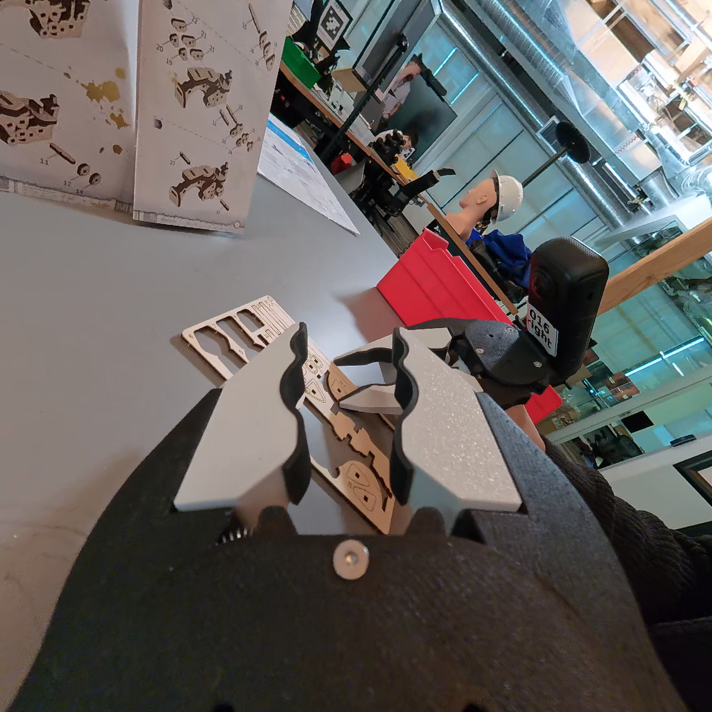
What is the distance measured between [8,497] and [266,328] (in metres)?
0.144

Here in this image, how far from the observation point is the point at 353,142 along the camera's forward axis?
8.682 ft

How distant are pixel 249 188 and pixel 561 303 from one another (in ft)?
0.793

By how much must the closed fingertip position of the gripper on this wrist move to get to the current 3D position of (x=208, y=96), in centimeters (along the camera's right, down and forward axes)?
(-8.8, -14.1, 2.7)

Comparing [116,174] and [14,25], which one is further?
[116,174]

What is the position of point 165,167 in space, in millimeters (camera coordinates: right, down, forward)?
(-114, -113, 179)

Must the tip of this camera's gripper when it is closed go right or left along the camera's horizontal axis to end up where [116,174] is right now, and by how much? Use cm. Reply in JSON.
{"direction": "left", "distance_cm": 13.3}

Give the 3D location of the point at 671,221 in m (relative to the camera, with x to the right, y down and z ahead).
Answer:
(3.346, -1.428, 3.165)

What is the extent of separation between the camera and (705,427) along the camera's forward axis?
336.3 centimetres

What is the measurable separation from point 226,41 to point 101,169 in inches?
4.06

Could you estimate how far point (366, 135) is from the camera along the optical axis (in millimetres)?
2709

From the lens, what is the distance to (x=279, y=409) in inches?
3.34

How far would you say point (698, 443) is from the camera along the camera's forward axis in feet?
7.207

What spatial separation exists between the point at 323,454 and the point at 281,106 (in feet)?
8.852

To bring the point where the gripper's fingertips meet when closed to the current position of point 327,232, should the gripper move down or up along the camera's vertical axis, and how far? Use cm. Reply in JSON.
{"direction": "up", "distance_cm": 16.3}

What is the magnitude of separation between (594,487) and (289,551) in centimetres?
37.4

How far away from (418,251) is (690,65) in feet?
15.441

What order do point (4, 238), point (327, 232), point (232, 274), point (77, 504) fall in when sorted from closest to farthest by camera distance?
point (77, 504)
point (4, 238)
point (232, 274)
point (327, 232)

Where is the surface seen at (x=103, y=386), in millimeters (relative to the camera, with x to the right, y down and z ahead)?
(-103, 12, 122)

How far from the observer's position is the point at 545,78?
4.034 meters

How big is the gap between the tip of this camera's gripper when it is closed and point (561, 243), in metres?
0.144

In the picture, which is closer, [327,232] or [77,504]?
[77,504]

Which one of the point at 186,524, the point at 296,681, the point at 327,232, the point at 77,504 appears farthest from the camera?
the point at 327,232

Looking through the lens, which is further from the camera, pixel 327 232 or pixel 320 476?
pixel 327 232

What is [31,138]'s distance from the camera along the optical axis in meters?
0.135

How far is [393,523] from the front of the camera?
193 millimetres

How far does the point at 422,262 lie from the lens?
0.398 m
